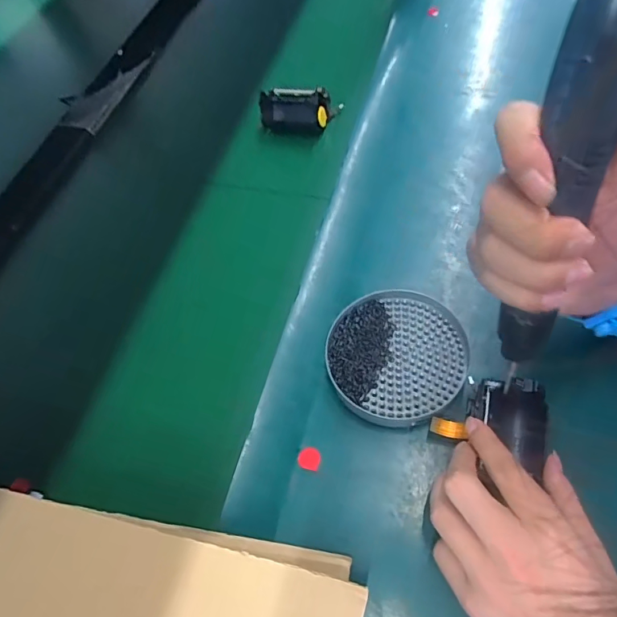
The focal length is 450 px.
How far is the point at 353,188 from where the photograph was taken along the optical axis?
18.48 inches

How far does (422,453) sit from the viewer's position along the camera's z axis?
0.321 metres

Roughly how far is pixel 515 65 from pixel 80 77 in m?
0.883

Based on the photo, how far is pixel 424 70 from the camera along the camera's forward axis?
57.1cm

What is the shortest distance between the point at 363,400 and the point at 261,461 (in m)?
0.088

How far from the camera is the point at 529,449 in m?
0.282

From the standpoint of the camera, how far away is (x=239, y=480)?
1.087 feet

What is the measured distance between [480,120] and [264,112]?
0.246m

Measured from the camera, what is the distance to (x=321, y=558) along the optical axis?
286 mm

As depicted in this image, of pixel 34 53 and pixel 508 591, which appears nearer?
pixel 508 591

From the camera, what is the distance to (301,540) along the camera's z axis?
0.300 metres

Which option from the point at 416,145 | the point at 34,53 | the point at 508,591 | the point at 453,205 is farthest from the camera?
the point at 34,53

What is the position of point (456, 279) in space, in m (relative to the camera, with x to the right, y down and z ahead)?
(0.139, -0.027, 0.402)

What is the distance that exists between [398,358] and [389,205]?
0.174 meters

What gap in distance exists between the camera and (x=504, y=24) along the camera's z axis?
0.605 m

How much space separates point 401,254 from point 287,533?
0.853 feet

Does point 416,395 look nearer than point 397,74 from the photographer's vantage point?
Yes

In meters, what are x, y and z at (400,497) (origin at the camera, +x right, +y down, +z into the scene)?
(0.067, 0.138, 0.307)

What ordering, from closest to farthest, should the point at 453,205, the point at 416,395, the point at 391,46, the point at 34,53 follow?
the point at 416,395
the point at 453,205
the point at 391,46
the point at 34,53

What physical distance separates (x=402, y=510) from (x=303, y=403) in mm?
113

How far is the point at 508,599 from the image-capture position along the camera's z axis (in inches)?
8.65

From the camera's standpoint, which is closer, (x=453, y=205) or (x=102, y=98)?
(x=453, y=205)

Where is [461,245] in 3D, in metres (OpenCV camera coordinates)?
(0.150, -0.061, 0.422)
